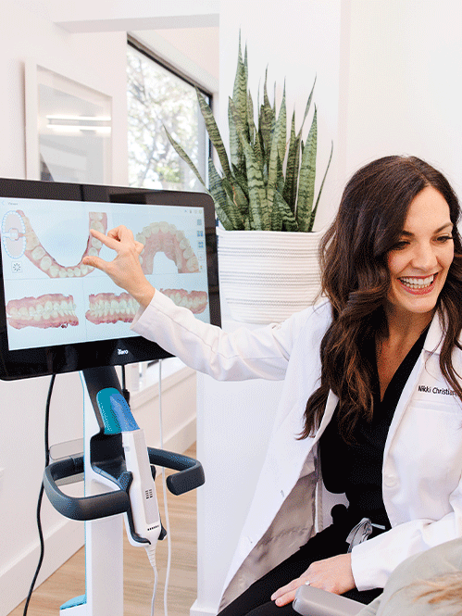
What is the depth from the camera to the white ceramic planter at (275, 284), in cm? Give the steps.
Edges: (218, 276), (320, 276)
Real size parallel to the image plane ≈ 30.7 cm
Size in pixels = 320 - 218 = 102 px
Focal length ≈ 630 px
Distance = focal length × real size / size in pixels = 630 × 30.7 / 102 = 189.6 cm
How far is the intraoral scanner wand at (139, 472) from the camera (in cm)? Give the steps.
Edges: (113, 389), (151, 545)
Real size parallel to the image plane ≈ 32.0 cm
Size in pixels = √((151 - 113)² + (545 - 389)²) = 161 px
Distance = focal length × real size / size in pixels = 630 × 32.0 / 161 = 125.2 cm
